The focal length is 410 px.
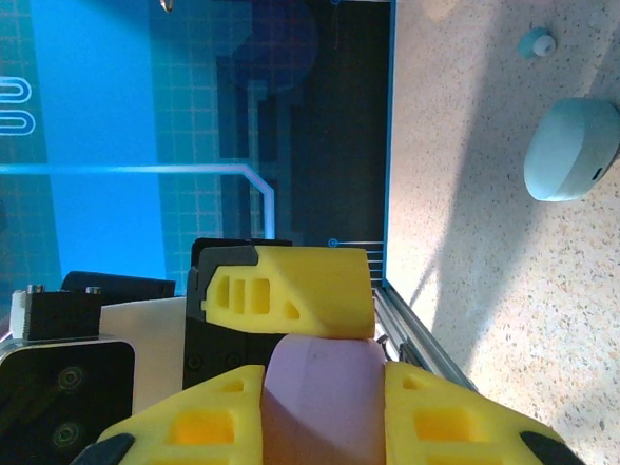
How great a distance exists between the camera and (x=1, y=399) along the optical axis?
12.2 centimetres

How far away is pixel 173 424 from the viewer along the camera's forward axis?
7.1 centimetres

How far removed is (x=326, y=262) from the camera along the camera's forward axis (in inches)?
4.43

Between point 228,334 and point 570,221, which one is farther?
point 570,221

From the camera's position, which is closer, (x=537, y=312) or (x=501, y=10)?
(x=537, y=312)

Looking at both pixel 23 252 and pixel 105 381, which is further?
pixel 23 252

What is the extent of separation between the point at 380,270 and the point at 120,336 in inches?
26.48

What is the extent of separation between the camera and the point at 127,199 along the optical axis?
2.461 ft

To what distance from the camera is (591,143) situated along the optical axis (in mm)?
200

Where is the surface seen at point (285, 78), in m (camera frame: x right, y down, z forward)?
(-0.044, -0.271, 0.728)

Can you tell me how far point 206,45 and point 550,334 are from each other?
0.68 m

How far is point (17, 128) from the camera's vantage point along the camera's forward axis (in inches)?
28.31

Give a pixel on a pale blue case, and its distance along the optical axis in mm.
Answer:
(572, 149), 206 mm

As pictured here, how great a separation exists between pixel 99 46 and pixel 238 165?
30.4 centimetres

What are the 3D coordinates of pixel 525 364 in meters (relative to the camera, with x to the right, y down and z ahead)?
(0.154, 0.094, 0.289)

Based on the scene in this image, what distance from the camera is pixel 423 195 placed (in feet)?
1.70

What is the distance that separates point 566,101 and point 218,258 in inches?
7.73

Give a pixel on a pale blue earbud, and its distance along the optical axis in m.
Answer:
(535, 44), 0.260 m

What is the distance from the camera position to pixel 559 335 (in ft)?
0.83
